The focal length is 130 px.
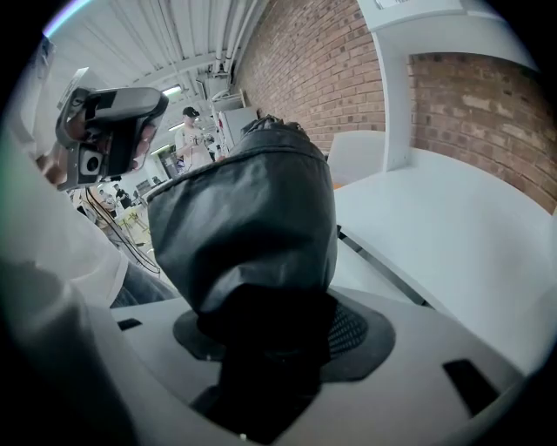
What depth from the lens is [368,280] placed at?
24.3 centimetres

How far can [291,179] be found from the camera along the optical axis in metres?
0.061

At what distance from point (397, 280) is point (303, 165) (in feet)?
1.047

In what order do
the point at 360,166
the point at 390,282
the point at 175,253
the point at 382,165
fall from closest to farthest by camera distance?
the point at 175,253 → the point at 390,282 → the point at 382,165 → the point at 360,166

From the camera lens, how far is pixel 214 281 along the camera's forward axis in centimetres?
5.9

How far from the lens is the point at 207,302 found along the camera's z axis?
58 millimetres

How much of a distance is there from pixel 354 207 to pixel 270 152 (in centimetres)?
24.8

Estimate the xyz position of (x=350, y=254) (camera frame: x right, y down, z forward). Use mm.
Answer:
(178, 80, 305)

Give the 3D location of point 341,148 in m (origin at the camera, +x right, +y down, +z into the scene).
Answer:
(0.397, -0.478, 0.736)

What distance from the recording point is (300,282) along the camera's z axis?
2.52 inches

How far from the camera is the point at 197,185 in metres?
0.056

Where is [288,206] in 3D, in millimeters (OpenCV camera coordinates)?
(4, -8, 61)

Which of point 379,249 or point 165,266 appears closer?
point 165,266

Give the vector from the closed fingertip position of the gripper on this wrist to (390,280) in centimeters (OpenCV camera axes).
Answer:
(24.5, 6.9, 11.6)

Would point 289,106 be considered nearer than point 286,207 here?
No

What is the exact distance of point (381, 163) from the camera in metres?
0.523

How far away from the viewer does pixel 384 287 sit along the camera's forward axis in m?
0.216

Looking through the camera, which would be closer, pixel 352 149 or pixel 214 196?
pixel 214 196

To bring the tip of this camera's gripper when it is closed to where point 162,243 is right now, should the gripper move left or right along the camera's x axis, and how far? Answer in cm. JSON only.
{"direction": "left", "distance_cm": 5.1}

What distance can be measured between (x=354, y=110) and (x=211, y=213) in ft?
3.147

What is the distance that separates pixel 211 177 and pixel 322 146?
1154 mm

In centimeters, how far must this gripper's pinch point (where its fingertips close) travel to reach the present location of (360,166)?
80.9

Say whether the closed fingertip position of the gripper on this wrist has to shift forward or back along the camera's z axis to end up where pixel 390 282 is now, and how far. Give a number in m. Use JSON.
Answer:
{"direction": "forward", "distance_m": 0.110}

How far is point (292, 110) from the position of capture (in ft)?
3.442

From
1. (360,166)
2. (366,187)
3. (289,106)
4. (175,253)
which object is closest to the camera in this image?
(175,253)

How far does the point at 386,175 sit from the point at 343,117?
61.8 centimetres
